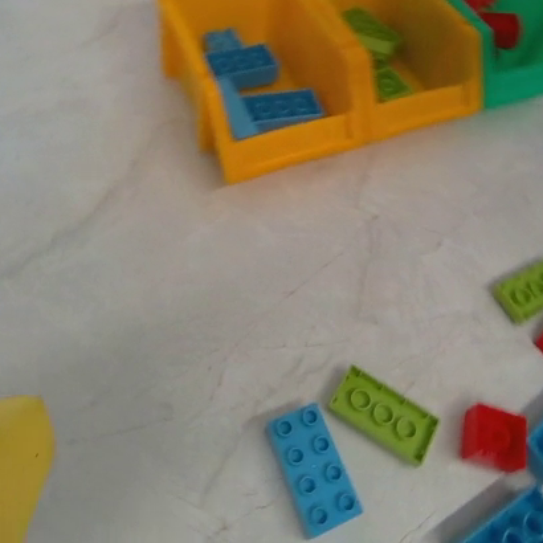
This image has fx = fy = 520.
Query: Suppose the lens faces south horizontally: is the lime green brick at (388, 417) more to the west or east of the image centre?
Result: west
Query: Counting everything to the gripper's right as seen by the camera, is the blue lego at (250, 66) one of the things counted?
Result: no
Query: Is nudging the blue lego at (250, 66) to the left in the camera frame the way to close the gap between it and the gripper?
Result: no
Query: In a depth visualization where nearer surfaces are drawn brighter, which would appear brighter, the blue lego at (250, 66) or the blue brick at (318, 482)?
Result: the blue brick
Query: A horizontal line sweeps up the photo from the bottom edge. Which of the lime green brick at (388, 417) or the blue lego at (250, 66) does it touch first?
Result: the lime green brick
